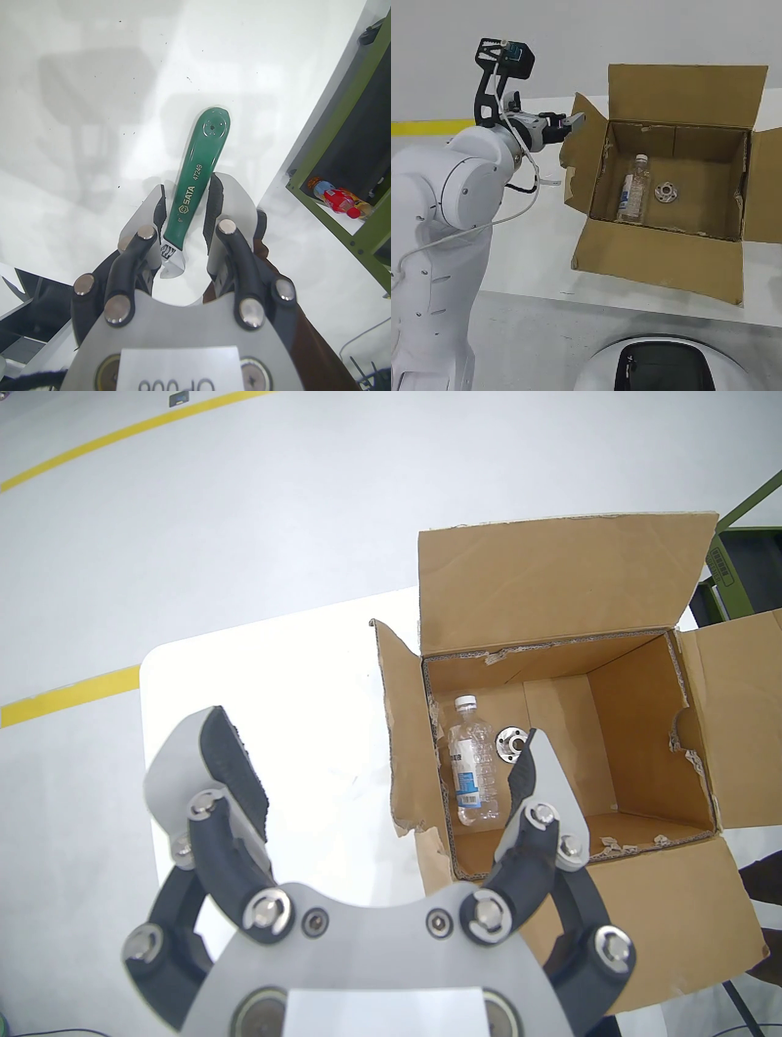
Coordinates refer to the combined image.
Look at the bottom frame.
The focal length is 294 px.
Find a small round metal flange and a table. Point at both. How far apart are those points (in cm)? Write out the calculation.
Small round metal flange: pixel (512, 744), depth: about 45.7 cm
Table: pixel (258, 677), depth: about 49.1 cm
Offset across the image: about 42.9 cm
Depth offset = 49.1 - 45.7 = 3.4 cm
Total distance = sqrt(offset across the image^2 + depth offset^2) = sqrt(42.9^2 + 3.4^2) = 43.0 cm
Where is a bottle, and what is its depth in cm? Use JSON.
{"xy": [473, 771], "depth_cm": 40.8}
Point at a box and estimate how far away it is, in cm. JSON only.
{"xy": [636, 722], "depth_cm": 38.5}
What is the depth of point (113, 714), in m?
1.116
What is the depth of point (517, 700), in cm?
47.1
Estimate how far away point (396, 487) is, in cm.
127.8
